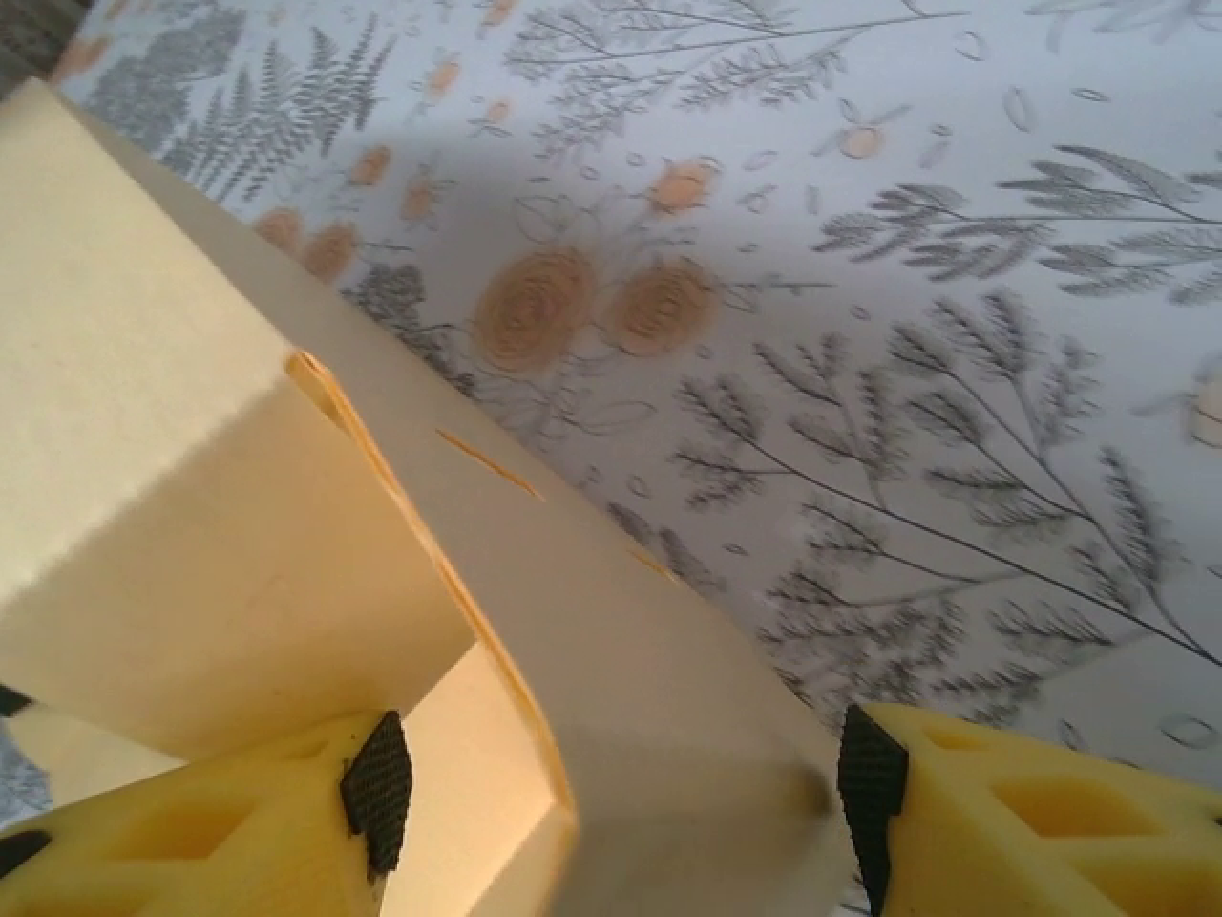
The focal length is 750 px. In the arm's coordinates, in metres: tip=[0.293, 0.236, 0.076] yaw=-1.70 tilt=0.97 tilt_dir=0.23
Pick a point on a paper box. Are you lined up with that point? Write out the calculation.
Paper box: pixel (222, 574)
Where the gripper would land if lowered straight down: (772, 765)
Error right in the picture ≈ -0.023 m
Error up in the picture ≈ 0.013 m
Picture right, in the arm's axes = (cos(yaw), sin(yaw)) = (cos(-1.70), sin(-1.70)) = (-0.129, -0.992)
Picture up, in the arm's axes = (-sin(yaw), cos(yaw)) = (0.992, -0.129)
Move = error right · picture right + error up · picture up = -0.023 · (-0.129, -0.992) + 0.013 · (0.992, -0.129) = (0.016, 0.021) m
Target = tip + move = (0.293, 0.236) + (0.016, 0.021) = (0.309, 0.257) m
Distance to move = √(0.016² + 0.021²) = 0.026 m
Lined up (within 0.02 m)? 0.026 ≥ 0.02, so no
